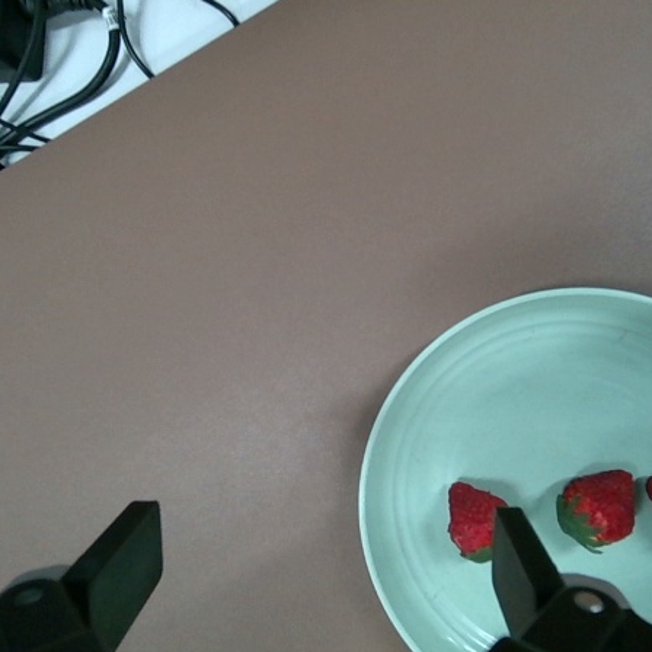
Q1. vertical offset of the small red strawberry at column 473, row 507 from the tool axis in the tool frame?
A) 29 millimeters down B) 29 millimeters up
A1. A) 29 millimeters down

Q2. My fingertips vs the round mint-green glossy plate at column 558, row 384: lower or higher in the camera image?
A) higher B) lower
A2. B) lower

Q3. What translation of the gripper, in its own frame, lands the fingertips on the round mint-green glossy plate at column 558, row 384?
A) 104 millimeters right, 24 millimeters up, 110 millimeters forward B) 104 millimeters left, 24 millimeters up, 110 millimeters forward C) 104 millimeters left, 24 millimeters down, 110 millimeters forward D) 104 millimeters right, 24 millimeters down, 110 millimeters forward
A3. A) 104 millimeters right, 24 millimeters up, 110 millimeters forward

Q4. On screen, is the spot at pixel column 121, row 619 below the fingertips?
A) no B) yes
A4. B) yes

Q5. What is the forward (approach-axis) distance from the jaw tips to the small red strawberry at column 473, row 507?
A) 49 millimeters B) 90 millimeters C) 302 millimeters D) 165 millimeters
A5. B) 90 millimeters

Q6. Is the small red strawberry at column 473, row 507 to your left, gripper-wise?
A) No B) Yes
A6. A) No

